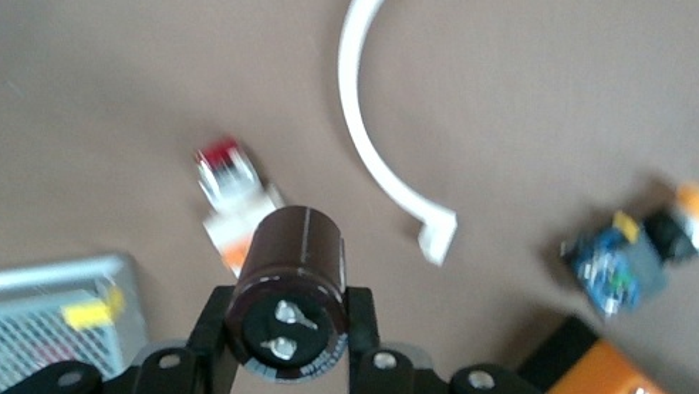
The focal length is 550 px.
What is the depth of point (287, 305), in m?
0.134
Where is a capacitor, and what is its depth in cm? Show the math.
Location: (287, 320)
Edge pixels: (233, 294), (344, 294)
Size in the image = 344 − 233 = 111 px
Real size ≈ 2.8 cm
Distance = focal length × real size ÷ size in the image = 550 × 2.8 ÷ 111 = 13.9 cm
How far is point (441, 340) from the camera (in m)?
0.315
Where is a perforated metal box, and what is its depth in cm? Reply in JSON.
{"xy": [19, 320], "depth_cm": 27.2}
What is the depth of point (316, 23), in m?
0.285
